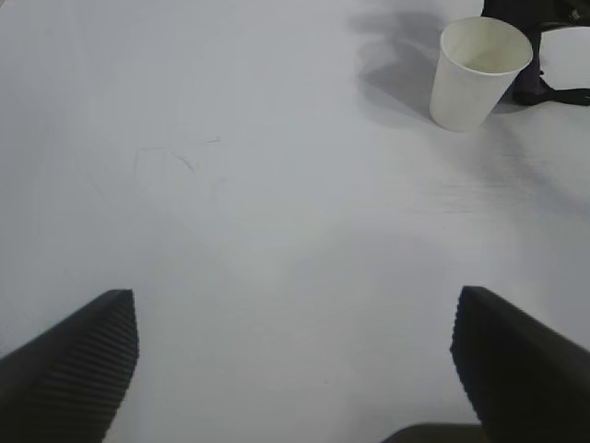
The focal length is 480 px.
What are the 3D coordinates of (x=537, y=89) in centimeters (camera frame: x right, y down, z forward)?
(22.3, -11.3, 45.1)

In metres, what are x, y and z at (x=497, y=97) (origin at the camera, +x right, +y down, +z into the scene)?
(0.168, -0.096, 0.410)

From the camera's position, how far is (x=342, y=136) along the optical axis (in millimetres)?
442

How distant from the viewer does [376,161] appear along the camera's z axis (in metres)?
0.427

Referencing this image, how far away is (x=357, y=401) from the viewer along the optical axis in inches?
12.54

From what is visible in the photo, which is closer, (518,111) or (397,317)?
(397,317)

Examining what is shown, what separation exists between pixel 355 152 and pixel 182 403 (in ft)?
0.818

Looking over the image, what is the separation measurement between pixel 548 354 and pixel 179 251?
322 millimetres

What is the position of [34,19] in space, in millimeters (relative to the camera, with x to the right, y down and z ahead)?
(-288, -205, 519)

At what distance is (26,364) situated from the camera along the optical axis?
0.083m

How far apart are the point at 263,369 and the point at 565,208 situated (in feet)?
0.935

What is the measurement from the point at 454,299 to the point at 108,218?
0.923ft

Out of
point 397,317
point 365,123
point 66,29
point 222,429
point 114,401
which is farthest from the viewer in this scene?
point 66,29

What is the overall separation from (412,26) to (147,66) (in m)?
0.289

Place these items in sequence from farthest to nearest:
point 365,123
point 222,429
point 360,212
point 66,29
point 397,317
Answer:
point 66,29 > point 365,123 > point 360,212 > point 397,317 > point 222,429

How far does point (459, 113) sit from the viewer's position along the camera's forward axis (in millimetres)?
428

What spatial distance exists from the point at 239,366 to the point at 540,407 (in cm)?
26.7

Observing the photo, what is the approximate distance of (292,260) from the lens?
372 millimetres

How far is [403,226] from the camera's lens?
39.0 cm

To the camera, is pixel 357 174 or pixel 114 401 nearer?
pixel 114 401

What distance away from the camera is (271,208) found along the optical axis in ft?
1.306

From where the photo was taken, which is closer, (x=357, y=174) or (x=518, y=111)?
(x=357, y=174)

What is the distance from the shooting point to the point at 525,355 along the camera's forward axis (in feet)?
0.302
